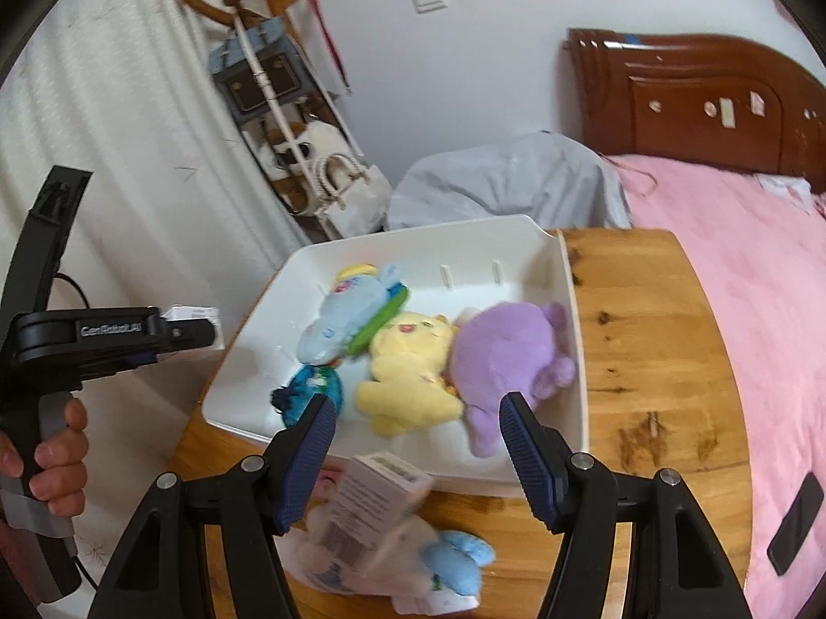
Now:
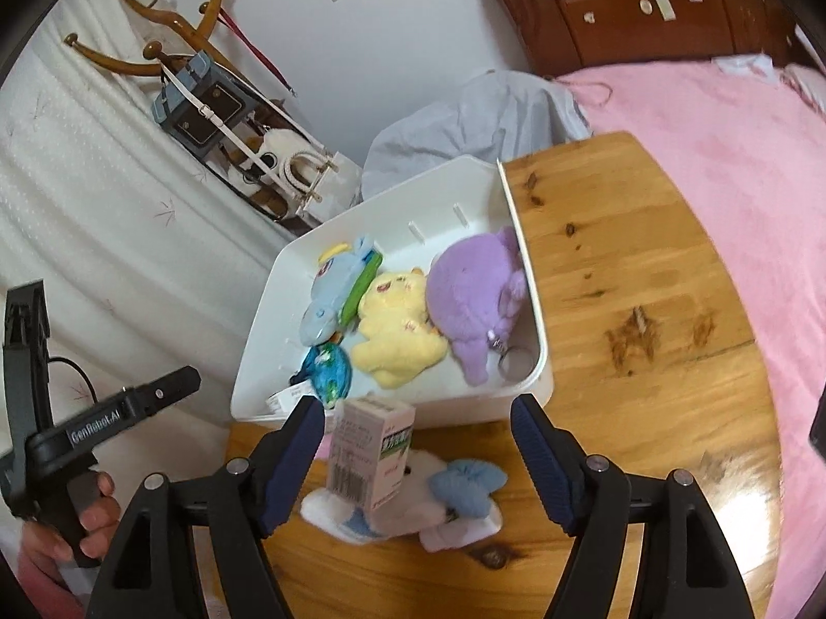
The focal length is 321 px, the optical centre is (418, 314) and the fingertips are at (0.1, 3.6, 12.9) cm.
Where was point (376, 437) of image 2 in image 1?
[393, 508]
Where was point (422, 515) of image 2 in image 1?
[407, 584]
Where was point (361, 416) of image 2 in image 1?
[381, 481]
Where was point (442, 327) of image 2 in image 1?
[463, 390]
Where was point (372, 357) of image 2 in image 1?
[379, 401]
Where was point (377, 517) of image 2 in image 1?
[355, 577]
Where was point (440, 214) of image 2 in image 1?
[476, 266]
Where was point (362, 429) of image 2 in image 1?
[378, 497]
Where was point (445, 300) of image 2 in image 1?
[476, 364]
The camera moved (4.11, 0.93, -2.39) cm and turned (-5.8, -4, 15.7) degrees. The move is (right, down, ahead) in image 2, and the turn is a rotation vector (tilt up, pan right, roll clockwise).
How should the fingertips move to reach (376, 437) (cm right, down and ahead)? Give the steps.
Same point in image 1: (393, 508)
Lens distortion: too large to triangulate
Estimated depth ≈ 15.1 cm
Right of the camera ≈ -2.1 cm
Down from the camera ≈ 6.1 cm
From the fingertips = (right, down, depth) − fingertips = (-2.1, 6.1, 15.1) − (0.1, 3.6, 12.9) = (-2.2, 2.5, 2.2) cm
Between the fingers? no
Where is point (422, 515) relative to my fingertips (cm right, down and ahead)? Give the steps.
Same point in image 1: (407, 584)
Lens distortion: too large to triangulate
Estimated depth ≈ 17.1 cm
Right of the camera ≈ 0.3 cm
Down from the camera ≈ 12.5 cm
From the fingertips = (right, down, depth) − fingertips = (0.3, 12.5, 17.1) − (0.1, 3.6, 12.9) = (0.2, 8.9, 4.2) cm
Between the fingers? no
